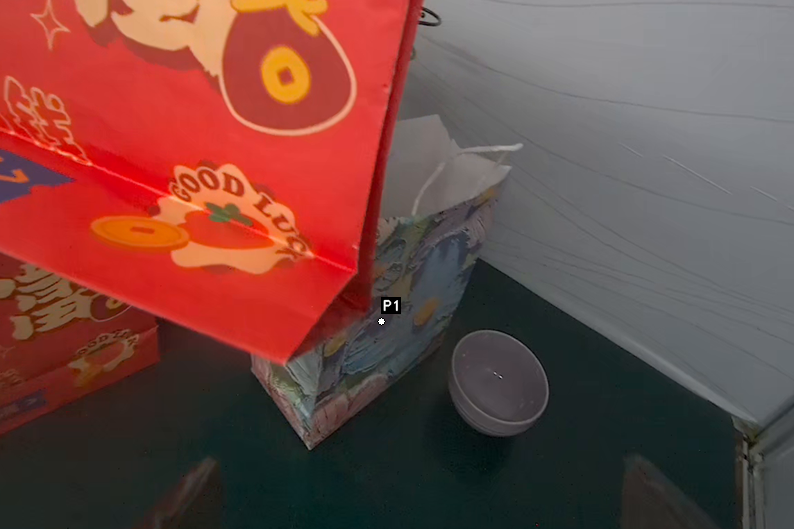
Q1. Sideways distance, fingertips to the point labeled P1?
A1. Close to 3.5 cm left.

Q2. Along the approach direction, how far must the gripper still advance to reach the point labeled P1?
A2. Close to 29.2 cm.

